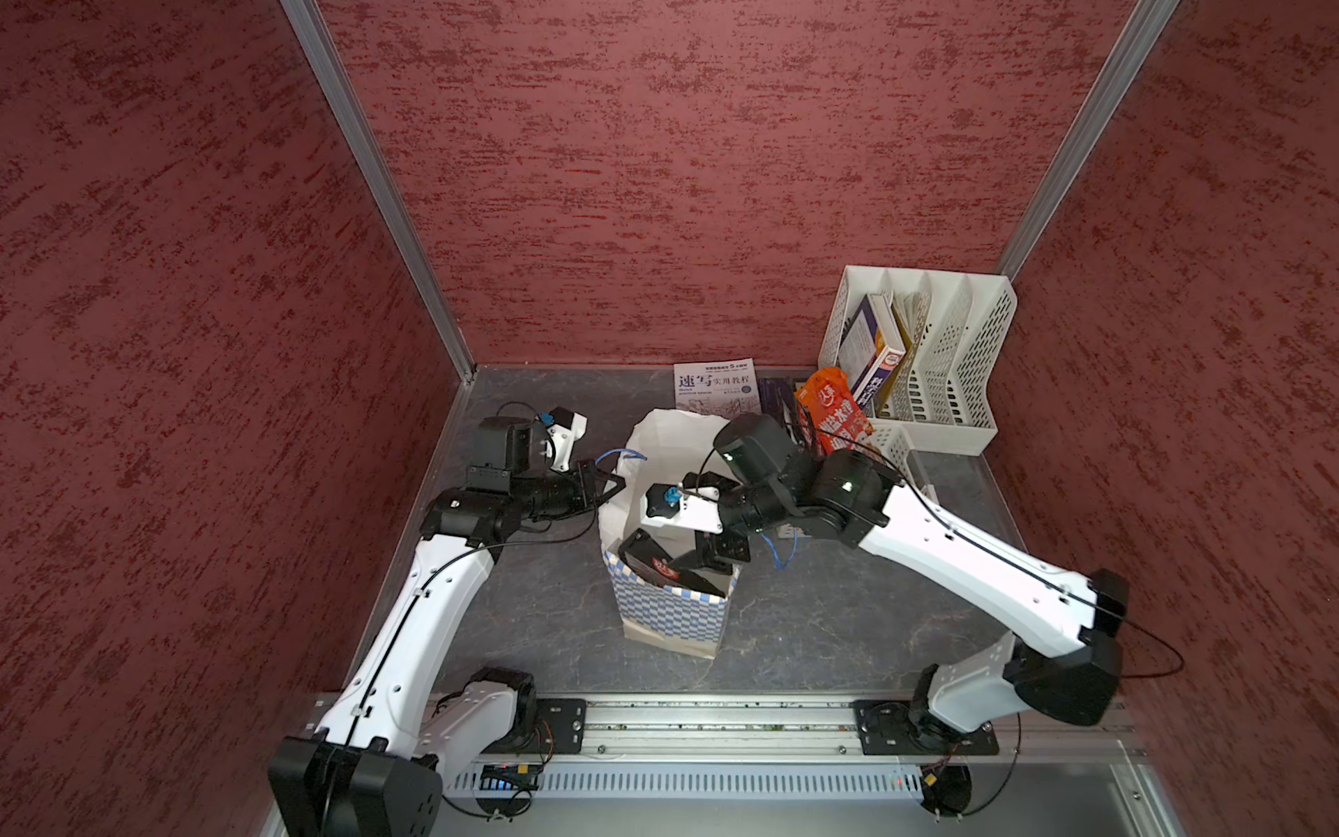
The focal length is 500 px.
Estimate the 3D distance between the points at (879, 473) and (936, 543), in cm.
7.6
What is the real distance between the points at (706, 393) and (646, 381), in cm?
14.9
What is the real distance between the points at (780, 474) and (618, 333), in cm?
77.9
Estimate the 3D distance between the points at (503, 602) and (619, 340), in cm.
62.9
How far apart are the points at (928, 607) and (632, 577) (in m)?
0.561
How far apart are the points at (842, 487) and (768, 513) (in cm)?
9.8
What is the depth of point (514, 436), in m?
0.586
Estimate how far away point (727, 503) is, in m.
0.568
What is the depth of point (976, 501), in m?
1.010
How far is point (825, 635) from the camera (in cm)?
84.7
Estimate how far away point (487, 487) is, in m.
0.570
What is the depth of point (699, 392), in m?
1.182
